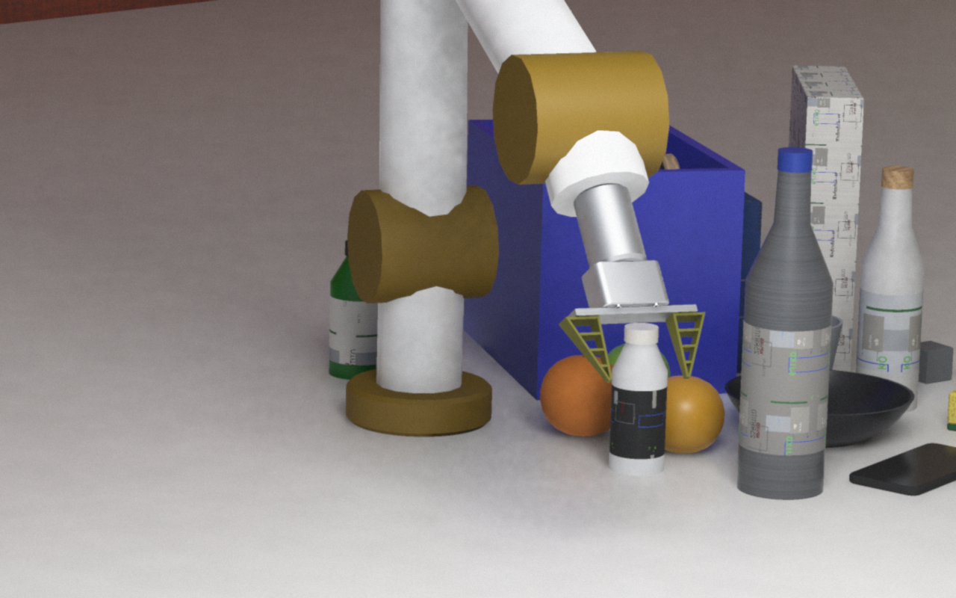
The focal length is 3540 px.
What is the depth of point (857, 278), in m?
3.964
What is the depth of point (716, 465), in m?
3.175
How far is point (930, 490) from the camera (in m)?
3.108
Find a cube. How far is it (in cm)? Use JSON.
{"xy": [935, 362], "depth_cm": 349.0}
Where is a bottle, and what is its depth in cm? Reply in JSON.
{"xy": [786, 348], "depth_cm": 303.9}
